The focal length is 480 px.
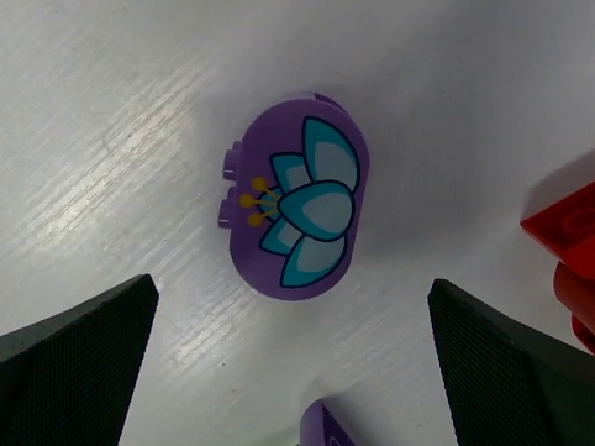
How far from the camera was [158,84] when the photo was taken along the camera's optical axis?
164mm

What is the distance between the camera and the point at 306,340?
19.6 cm

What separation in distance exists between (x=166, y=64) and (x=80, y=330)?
96mm

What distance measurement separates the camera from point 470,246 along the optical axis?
0.182 m

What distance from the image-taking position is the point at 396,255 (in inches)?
7.22

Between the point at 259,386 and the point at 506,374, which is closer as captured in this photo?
the point at 506,374

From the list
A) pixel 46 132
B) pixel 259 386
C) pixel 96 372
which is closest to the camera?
pixel 96 372

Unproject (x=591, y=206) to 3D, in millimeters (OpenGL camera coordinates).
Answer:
(102, 6, -163)

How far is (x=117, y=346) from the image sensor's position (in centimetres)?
12.3

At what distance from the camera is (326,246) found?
0.149 m

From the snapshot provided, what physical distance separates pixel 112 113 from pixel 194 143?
2.9 cm

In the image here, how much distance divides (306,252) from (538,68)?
10.0cm

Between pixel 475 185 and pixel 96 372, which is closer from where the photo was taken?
pixel 96 372

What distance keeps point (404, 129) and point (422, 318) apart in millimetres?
76

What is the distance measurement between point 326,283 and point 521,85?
9.4 centimetres

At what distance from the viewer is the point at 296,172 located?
14.1cm

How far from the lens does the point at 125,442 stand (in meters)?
0.215

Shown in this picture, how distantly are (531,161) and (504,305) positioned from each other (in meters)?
0.058

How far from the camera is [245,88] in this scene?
0.164 m

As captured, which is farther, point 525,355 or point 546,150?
point 546,150

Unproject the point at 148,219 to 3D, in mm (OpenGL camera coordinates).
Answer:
(-55, 1, -180)

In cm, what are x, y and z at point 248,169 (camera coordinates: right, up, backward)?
(-1.4, 1.5, -14.1)

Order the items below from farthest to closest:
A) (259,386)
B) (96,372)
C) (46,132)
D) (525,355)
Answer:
(259,386) > (46,132) > (96,372) > (525,355)
